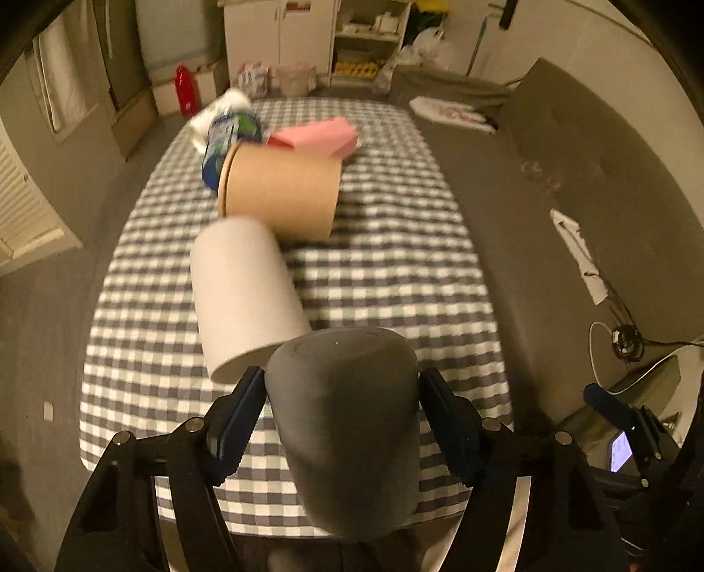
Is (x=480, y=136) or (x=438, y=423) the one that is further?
(x=480, y=136)

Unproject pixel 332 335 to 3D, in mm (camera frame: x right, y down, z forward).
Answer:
(-4, 13, 104)

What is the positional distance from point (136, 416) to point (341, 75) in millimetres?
2144

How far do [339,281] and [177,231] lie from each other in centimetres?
18.0

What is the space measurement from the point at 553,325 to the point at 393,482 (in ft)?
1.968

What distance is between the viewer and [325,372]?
8.4cm

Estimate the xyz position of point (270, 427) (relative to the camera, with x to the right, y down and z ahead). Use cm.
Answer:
(-5.0, 9.0, 17.3)

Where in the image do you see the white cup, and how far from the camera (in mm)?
(242, 295), 144 mm

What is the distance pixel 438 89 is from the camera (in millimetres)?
827

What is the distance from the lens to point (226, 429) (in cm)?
7.3

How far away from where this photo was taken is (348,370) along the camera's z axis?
0.084m

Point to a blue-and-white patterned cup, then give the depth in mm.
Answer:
(229, 132), 219 mm

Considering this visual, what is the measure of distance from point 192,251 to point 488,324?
25.2 cm

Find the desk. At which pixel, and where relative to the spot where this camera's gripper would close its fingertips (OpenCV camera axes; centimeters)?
(396, 264), offset (5.0, -6.8, 11.0)

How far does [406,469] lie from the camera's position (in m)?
0.093

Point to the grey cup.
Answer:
(348, 423)

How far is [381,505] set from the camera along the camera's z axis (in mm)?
87

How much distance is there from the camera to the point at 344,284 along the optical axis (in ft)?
0.752

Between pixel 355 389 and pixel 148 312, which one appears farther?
pixel 148 312

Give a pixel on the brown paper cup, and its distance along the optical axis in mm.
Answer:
(282, 198), 181 mm

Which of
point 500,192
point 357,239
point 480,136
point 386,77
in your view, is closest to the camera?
point 357,239

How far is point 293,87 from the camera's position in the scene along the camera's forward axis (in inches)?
50.33
